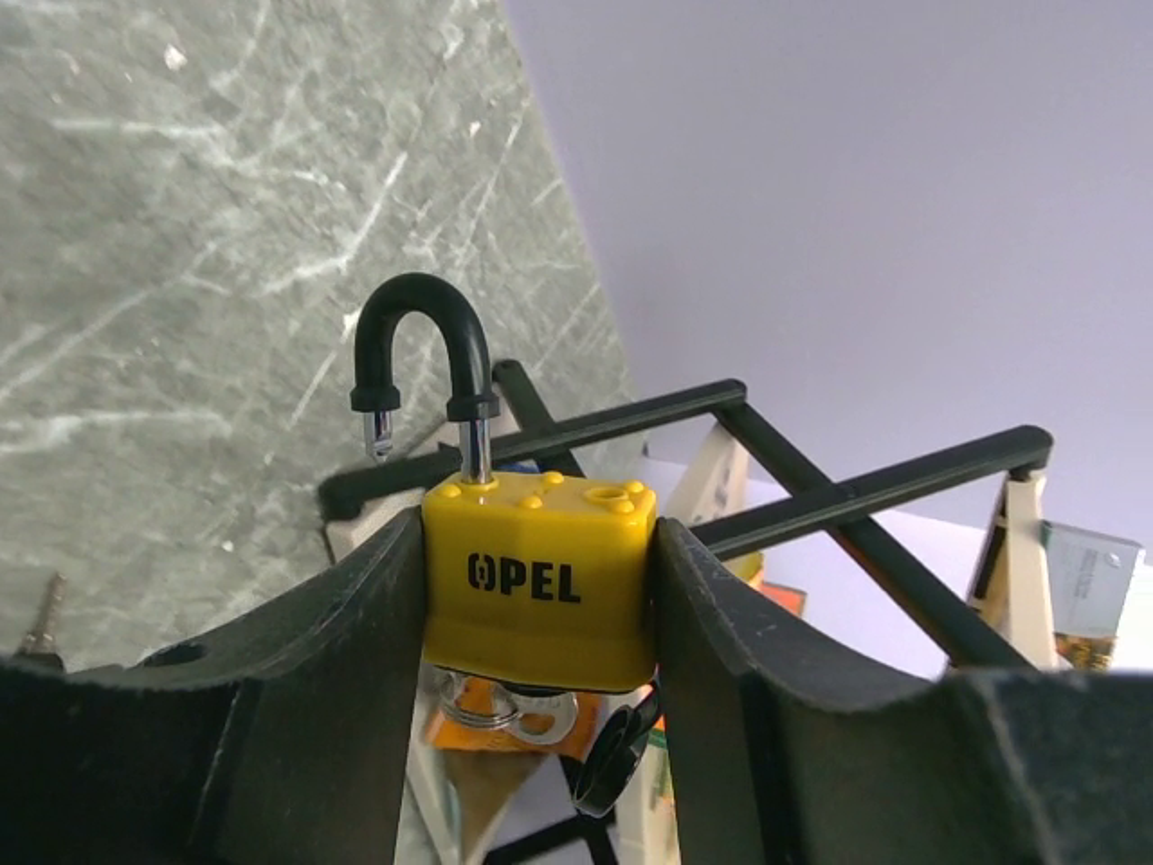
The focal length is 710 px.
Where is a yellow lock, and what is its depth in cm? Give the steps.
Pixel: (534, 557)
Endpoints: (537, 685), (539, 474)
Span in the image = sqrt((539 - 537)**2 + (685 - 474)**2) = 211 px
Real span ~ 4.0 cm
Distance from the camera = focal length * real span / span in the image = 710 * 4.0 / 211 = 13.5 cm
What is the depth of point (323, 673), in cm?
7.8
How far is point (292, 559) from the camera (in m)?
0.459
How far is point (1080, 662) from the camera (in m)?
0.417
